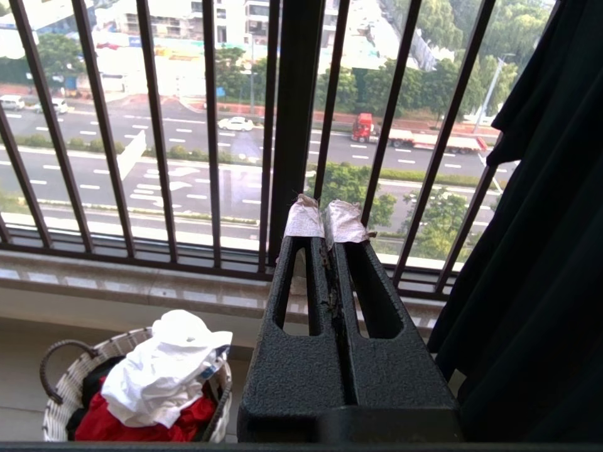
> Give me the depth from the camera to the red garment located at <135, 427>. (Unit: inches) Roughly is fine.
31
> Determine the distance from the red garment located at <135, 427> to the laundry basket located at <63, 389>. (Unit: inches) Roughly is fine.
8
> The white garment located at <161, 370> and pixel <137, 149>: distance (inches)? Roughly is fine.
21
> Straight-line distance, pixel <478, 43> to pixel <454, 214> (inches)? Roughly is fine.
16
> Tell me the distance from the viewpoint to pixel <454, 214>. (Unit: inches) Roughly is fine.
40
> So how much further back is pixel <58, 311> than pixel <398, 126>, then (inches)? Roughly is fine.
16
